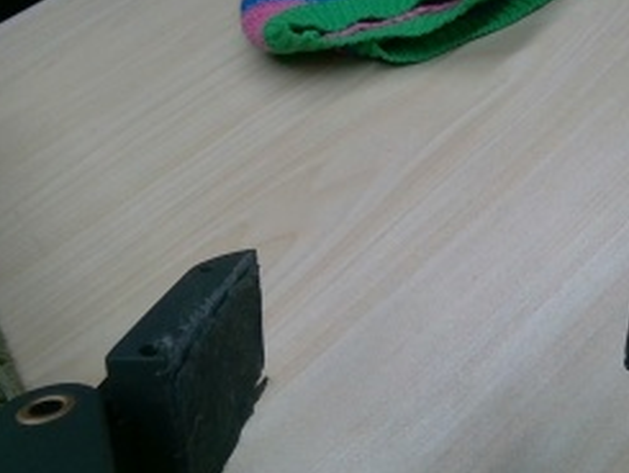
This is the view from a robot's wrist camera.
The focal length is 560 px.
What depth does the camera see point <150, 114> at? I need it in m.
0.306 m
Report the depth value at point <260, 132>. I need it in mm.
265 mm
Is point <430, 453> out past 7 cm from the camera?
yep
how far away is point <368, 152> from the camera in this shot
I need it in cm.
23.2 cm
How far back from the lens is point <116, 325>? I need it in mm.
218 mm
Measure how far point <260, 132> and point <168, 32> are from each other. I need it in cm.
14.0 cm
